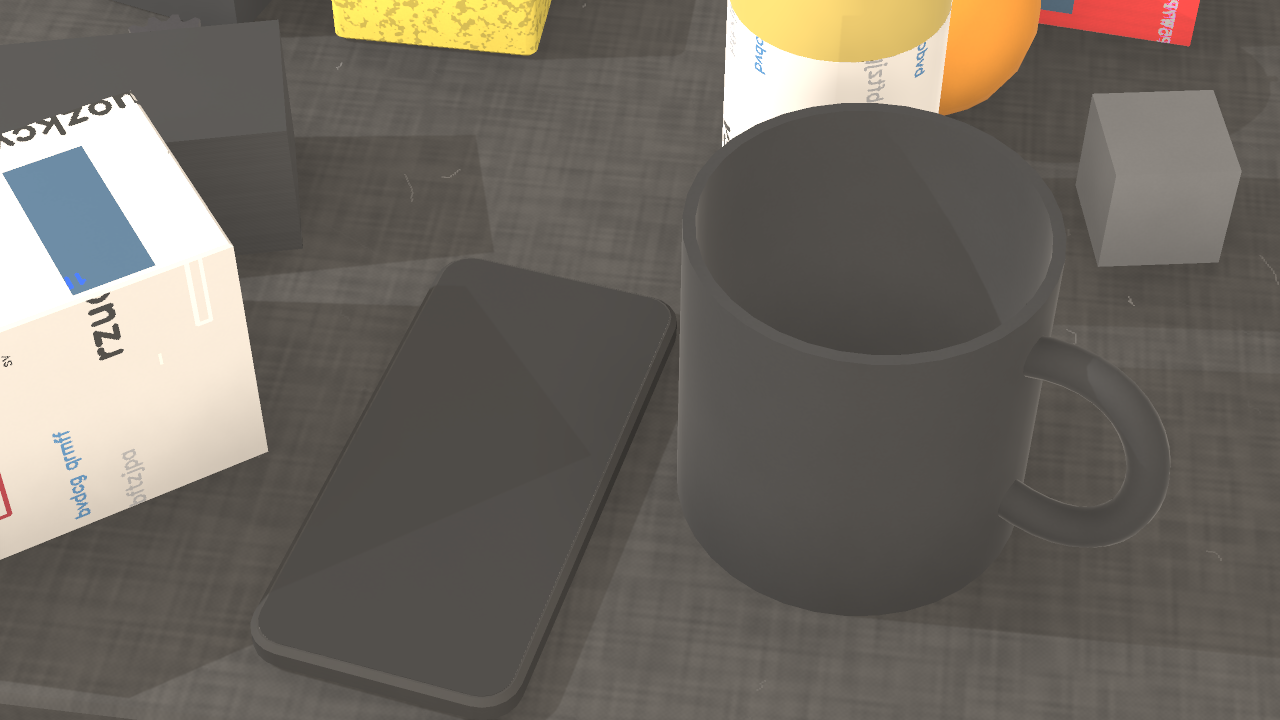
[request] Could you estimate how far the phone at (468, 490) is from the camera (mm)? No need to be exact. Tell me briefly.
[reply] Close to 583 mm.
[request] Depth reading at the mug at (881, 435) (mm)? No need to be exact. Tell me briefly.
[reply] Its depth is about 519 mm.
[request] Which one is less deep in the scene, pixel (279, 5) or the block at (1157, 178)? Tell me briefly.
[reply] The block at (1157, 178) is closer to the camera.
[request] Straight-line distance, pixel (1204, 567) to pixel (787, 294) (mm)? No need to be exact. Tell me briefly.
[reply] Close to 125 mm.
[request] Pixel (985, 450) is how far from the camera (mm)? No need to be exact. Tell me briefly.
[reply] Roughly 536 mm.
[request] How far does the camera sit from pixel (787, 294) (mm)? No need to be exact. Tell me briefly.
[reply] Close to 602 mm.
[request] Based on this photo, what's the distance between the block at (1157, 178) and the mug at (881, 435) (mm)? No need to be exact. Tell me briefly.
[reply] Somewhere around 154 mm.
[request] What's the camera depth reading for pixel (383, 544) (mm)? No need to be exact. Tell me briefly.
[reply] I'd estimate 571 mm.
